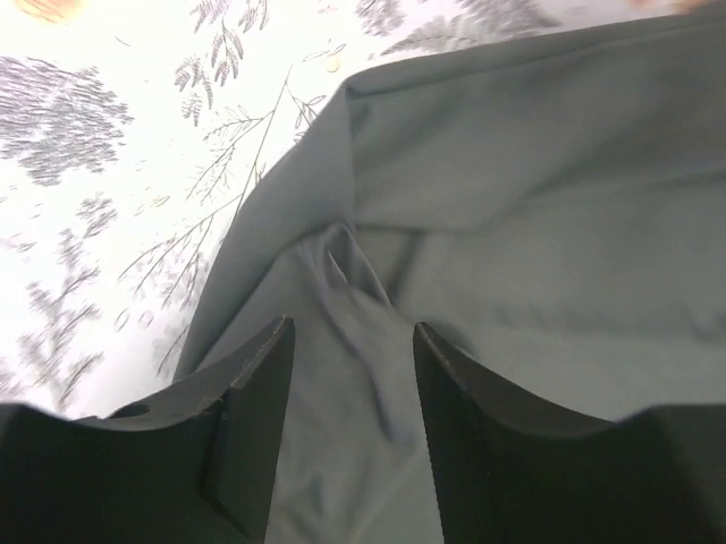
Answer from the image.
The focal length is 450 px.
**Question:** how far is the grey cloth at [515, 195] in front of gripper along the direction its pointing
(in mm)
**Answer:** 108 millimetres

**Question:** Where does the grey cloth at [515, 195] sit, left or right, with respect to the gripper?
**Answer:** right

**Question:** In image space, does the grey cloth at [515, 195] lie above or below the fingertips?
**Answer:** above

